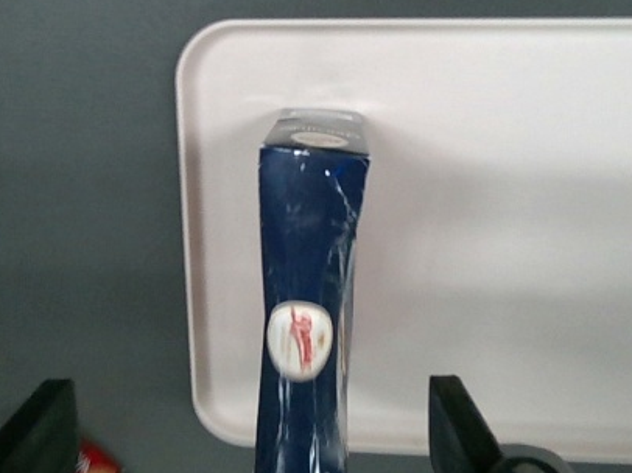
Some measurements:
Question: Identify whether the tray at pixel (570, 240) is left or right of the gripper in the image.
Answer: right

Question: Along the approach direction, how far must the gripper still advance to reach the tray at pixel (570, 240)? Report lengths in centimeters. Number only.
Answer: 18.7

